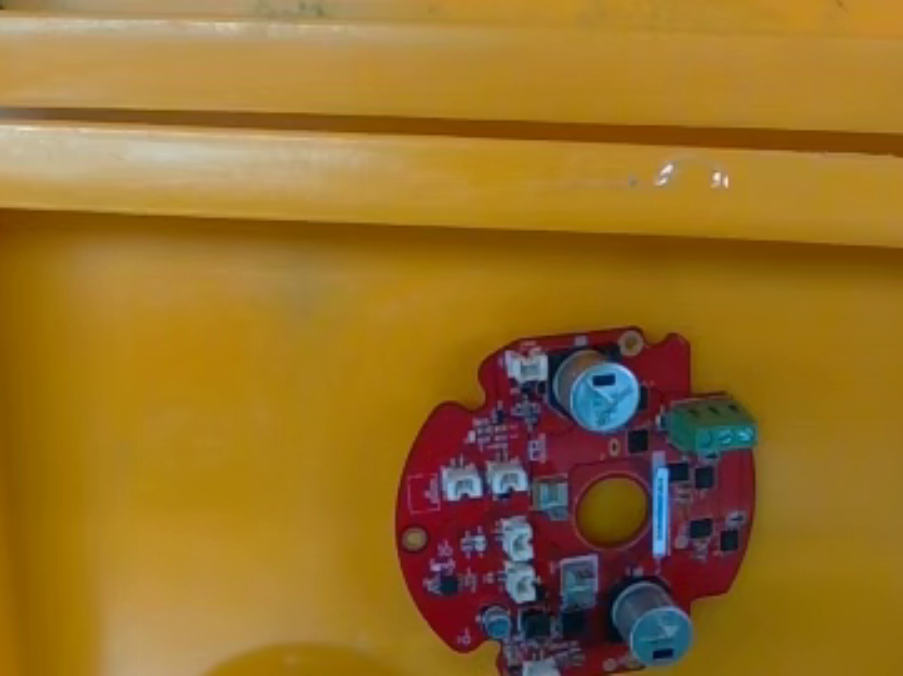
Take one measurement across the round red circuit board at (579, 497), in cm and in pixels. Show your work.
Actual span ≈ 8.6 cm
Opposite edges: (434, 626), (695, 396)
Span in pixels = √((695 − 434)² + (626 − 396)²) = 348 px
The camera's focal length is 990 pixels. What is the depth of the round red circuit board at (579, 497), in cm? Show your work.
Depth = focal length × actual span / span in pixels = 990 × 8.6 / 348 = 24.5 cm
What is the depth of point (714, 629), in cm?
26.2
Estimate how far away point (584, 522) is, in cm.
24.8
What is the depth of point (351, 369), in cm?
24.3
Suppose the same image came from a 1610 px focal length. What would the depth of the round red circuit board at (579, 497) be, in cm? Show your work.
Depth = focal length × actual span / span in pixels = 1610 × 8.6 / 348 = 39.8 cm
